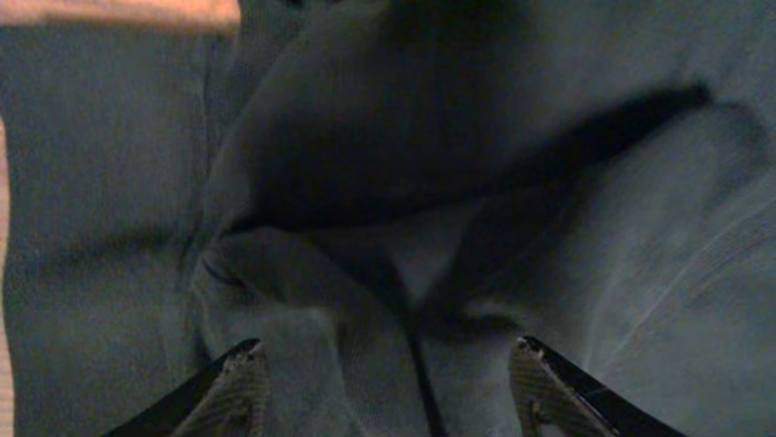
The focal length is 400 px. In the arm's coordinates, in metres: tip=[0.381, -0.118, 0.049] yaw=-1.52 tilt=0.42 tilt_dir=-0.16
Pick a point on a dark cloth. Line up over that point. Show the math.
Dark cloth: at (392, 183)
Where the gripper would land: (375, 301)
Offset right in the image ≈ 0.006 m
Offset up in the image ≈ 0.044 m
Image right, in the arm's axes = (cos(yaw), sin(yaw)) = (cos(-1.52), sin(-1.52)) = (0.051, -0.999)
Image up, in the arm's axes = (-sin(yaw), cos(yaw)) = (0.999, 0.051)
Move = offset right × image right + offset up × image up = 0.006 × (0.051, -0.999) + 0.044 × (0.999, 0.051) = (0.044, -0.004) m
Goal = tip + move = (0.381, -0.118) + (0.044, -0.004) = (0.425, -0.122) m
Length of the move = √(0.044² + (-0.004)²) = 0.044 m
Lined up before moving (within 0.02 m)? 0.044 ≥ 0.02, so no
